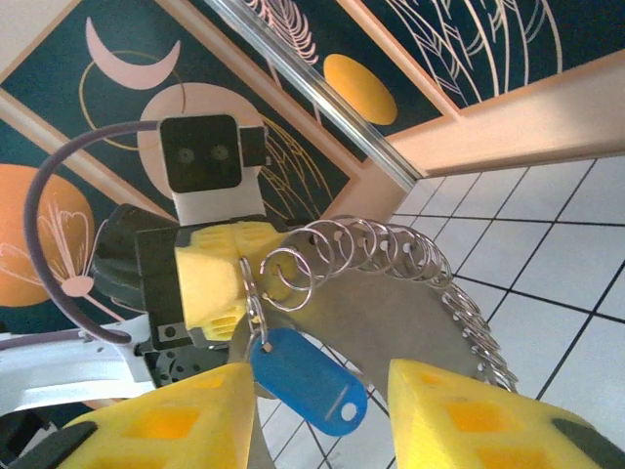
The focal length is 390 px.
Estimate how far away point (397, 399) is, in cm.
8.3
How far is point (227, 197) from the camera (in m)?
0.22
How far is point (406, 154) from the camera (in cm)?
85.1
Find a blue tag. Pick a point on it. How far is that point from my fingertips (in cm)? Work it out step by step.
Where the fingertips would meet: pixel (320, 381), depth: about 9.3 cm
Blue tag: pixel (296, 371), depth: about 13.3 cm
Forward = object depth - fingertip depth = 13.3 - 9.3 = 4.0 cm
Right of the fingertips: about -0.8 cm
Down from the fingertips: about 1.1 cm
Straight-line distance = sqrt(forward^2 + right^2 + down^2) = sqrt(4.0^2 + (-0.8)^2 + 1.1^2) = 4.2 cm
